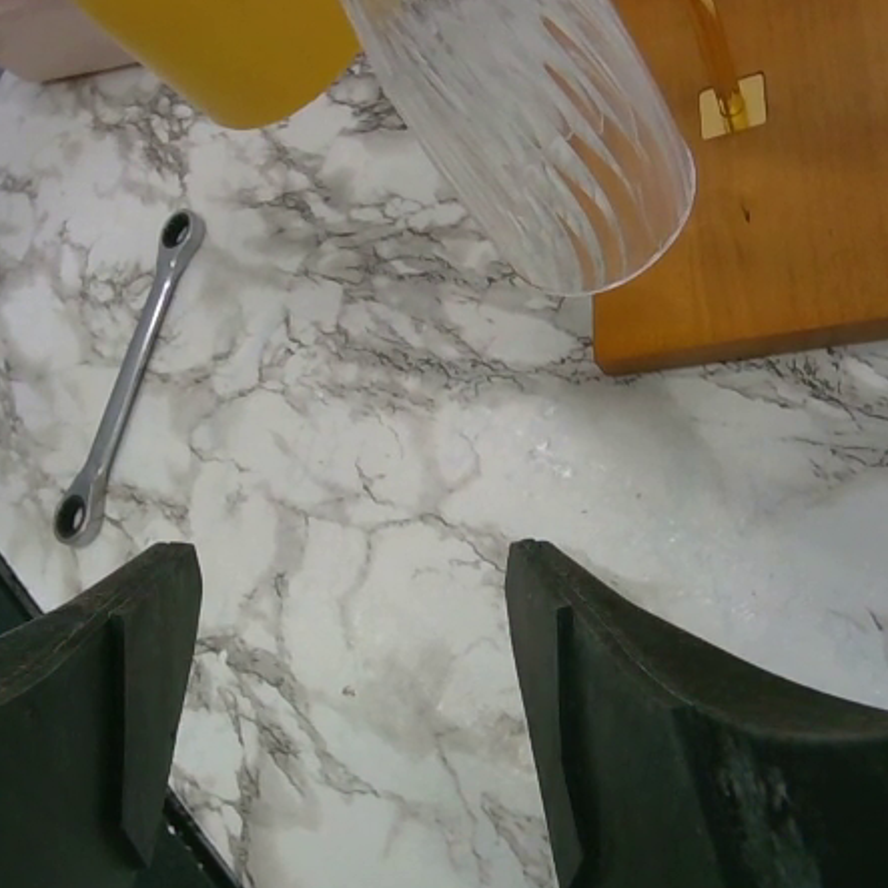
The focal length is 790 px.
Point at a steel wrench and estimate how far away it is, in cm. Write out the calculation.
Position in the image: (79, 518)
Opposite edges: (68, 544), (193, 212)
Apparent span = √((193 − 68)² + (544 − 212)²) = 355 px
True span ≈ 23.2 cm
Distance from the camera = focal length × true span ÷ apparent span = 790 × 23.2 ÷ 355 = 51.6 cm
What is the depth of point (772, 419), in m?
0.303
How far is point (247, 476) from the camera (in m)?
0.443
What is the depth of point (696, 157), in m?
0.328
